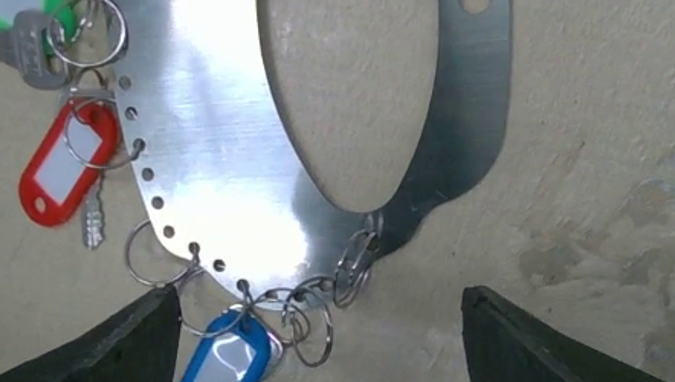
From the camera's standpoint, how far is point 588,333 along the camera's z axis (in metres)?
0.185

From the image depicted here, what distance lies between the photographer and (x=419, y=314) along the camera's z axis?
0.196 m

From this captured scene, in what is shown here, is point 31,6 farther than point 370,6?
Yes

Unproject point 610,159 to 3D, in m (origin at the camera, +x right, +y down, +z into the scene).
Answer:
(0.073, -0.008, 0.177)

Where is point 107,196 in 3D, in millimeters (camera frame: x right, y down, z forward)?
(-76, 2, 218)

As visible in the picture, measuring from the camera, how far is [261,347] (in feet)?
0.681

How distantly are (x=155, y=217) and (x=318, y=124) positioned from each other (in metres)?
0.061

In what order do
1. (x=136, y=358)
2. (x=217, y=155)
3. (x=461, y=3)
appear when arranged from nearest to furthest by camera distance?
(x=136, y=358)
(x=461, y=3)
(x=217, y=155)

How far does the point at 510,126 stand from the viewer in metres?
0.182

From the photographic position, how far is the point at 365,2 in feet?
0.614

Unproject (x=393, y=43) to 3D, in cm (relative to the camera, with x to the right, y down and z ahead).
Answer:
(1.6, -4.2, 18.7)

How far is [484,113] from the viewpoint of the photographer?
183 millimetres

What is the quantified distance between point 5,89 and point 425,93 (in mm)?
141

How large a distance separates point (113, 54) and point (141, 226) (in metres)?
0.055

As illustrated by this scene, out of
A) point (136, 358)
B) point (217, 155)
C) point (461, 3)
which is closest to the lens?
point (136, 358)

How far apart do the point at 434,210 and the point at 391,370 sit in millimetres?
51

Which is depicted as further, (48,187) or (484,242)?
(48,187)

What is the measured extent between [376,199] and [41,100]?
0.384 ft

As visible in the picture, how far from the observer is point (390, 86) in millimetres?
189

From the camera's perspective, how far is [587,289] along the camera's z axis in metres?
0.184

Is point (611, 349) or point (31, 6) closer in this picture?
point (611, 349)

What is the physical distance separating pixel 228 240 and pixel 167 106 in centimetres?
4.6

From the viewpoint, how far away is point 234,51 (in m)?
0.197
